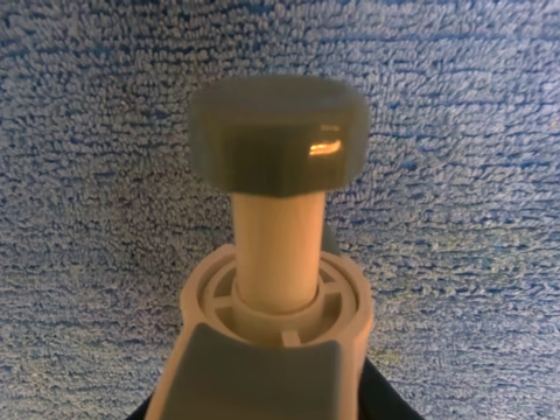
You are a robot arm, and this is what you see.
viewer distance to point (x=256, y=397): 6.0 cm.
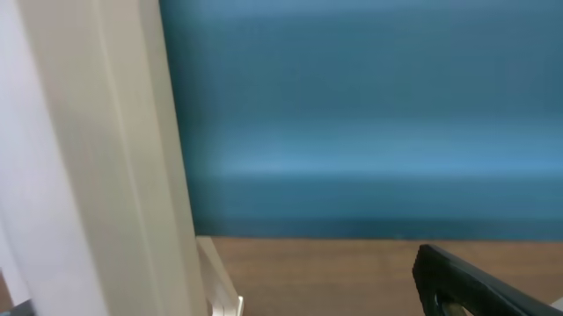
viewer distance to point (x=473, y=259): 31.1 cm.
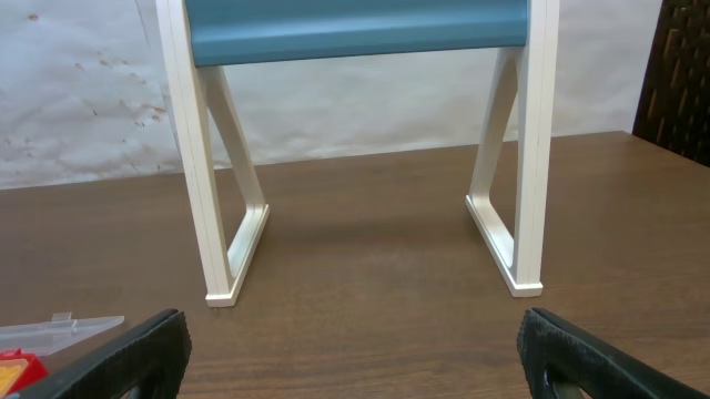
viewer distance to point (x=168, y=377): 8.9 cm.
